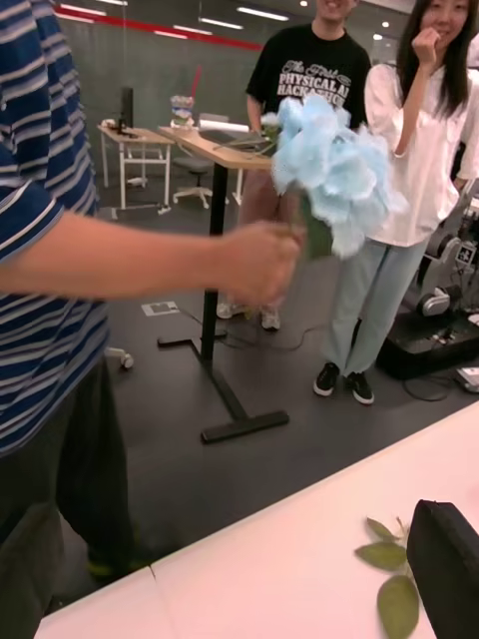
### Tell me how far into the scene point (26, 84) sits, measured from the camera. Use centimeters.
32.9

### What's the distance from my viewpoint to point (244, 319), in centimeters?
239.8

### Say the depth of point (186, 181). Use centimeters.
436.7

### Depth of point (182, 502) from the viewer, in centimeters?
129.7

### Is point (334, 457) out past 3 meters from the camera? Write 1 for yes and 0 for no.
0

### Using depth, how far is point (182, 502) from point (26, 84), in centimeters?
126.2

